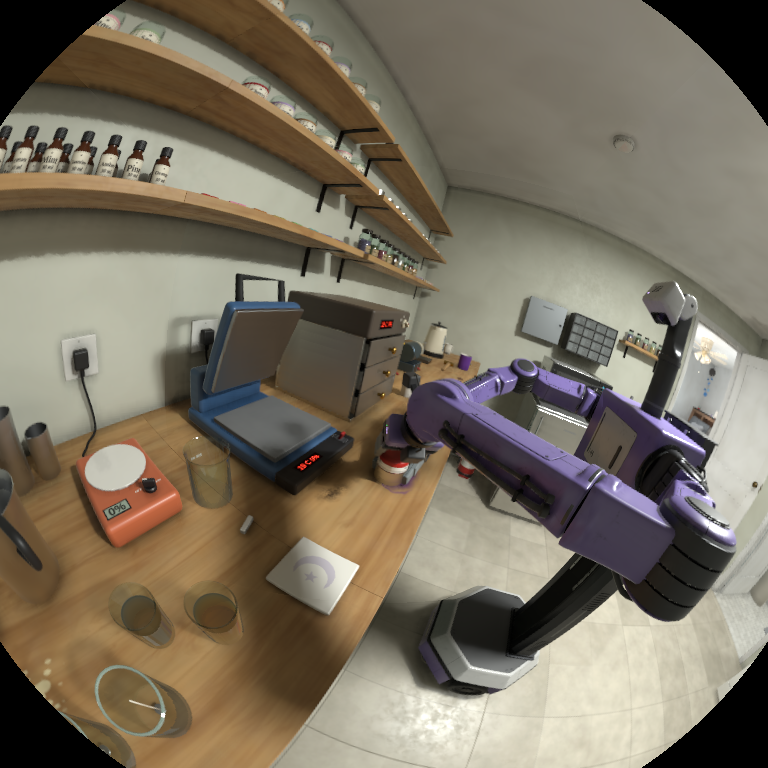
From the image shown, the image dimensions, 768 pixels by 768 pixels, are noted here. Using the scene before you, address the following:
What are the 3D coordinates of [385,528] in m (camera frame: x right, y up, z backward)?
(0.003, -0.243, -0.425)

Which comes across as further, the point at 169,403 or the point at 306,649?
the point at 169,403

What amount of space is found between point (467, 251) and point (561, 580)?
225.3 cm

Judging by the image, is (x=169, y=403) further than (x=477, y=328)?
No

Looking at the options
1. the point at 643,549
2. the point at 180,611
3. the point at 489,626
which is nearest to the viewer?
the point at 643,549

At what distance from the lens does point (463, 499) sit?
189.3 centimetres

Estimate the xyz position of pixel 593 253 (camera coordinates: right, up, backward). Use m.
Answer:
(1.698, 1.058, -1.635)

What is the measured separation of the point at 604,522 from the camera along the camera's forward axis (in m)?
0.14

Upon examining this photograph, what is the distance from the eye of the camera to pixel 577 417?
1.57 metres

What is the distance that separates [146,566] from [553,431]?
1.91 m

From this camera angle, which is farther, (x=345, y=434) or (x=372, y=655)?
(x=372, y=655)

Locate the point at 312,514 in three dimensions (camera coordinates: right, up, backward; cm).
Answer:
(-11.8, -21.6, -41.6)

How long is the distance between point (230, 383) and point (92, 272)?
39.3 cm

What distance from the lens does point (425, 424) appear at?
0.35 m

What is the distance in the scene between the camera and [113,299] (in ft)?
1.16

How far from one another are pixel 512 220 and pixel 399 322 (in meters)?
1.82

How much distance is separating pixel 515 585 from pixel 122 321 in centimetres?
198.2

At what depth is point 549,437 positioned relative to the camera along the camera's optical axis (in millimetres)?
1544

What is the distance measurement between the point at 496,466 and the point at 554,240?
2.32 m

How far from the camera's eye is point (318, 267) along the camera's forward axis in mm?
964

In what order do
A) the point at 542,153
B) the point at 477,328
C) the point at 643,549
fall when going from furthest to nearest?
the point at 477,328, the point at 542,153, the point at 643,549

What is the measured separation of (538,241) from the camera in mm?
1803

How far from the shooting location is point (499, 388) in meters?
0.75
